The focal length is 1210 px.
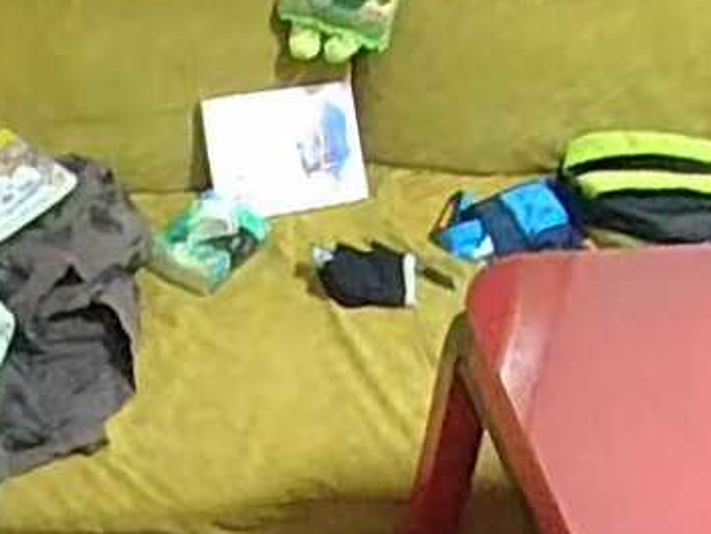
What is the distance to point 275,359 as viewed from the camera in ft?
4.839

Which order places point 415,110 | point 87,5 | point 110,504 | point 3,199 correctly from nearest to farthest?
point 110,504
point 3,199
point 87,5
point 415,110

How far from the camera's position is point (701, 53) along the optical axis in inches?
69.96

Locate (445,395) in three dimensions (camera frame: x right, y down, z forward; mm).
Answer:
(88, 126, 1194)

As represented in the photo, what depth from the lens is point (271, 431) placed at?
1.379m

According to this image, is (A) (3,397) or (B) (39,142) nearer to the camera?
(A) (3,397)

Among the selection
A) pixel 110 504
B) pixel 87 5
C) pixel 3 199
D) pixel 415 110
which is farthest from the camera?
pixel 415 110

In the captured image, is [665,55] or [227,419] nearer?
[227,419]

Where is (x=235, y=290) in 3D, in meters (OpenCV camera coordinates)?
(-0.156, 0.030, 1.562)

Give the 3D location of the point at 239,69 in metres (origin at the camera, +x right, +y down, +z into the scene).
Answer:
(-0.164, -0.277, 1.704)

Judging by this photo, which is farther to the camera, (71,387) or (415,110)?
(415,110)

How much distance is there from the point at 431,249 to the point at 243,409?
429 mm

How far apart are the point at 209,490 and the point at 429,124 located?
76.7cm

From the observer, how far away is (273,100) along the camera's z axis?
1.724 meters

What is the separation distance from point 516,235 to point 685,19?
405 millimetres

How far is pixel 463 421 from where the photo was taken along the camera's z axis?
4.004ft

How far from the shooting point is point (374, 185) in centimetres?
179.8

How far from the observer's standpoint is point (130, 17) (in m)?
1.668

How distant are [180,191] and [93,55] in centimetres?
22.2

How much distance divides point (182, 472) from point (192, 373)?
152 millimetres

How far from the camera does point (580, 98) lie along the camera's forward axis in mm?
1688

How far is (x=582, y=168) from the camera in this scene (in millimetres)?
1761

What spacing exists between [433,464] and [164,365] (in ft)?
1.232
